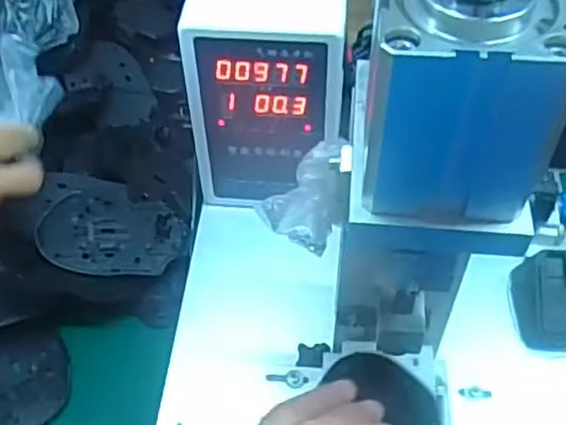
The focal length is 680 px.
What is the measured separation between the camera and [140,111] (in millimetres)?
656

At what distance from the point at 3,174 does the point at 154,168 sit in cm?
18.9

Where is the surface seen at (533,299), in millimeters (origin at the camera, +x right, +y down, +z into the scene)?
(180, 63, 493)

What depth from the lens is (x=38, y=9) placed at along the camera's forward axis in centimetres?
64.1

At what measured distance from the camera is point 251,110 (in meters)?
0.492

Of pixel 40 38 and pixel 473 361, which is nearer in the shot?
pixel 473 361

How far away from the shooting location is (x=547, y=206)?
1.661ft

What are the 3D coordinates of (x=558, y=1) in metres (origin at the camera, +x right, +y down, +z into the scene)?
(0.089, -0.068, 0.221)

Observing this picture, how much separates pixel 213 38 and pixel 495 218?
0.254 m

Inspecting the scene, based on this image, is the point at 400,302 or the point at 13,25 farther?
the point at 13,25

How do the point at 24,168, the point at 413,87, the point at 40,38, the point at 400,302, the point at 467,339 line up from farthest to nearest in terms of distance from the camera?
the point at 40,38 → the point at 467,339 → the point at 24,168 → the point at 400,302 → the point at 413,87

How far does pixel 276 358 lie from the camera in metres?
0.489

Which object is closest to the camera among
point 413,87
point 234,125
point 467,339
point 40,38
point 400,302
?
point 413,87

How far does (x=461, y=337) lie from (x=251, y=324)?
0.609 ft

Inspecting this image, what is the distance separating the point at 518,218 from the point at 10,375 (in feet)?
1.319

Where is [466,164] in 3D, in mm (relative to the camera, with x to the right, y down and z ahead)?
(64, -17, 239)

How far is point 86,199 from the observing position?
0.554 metres

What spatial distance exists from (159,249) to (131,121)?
16.0 centimetres

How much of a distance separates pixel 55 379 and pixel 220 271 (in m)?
0.148

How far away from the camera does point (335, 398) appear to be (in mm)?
396

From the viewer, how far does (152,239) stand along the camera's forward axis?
0.550 m

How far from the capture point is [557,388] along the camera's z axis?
1.598 ft

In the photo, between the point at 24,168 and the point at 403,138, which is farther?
the point at 24,168
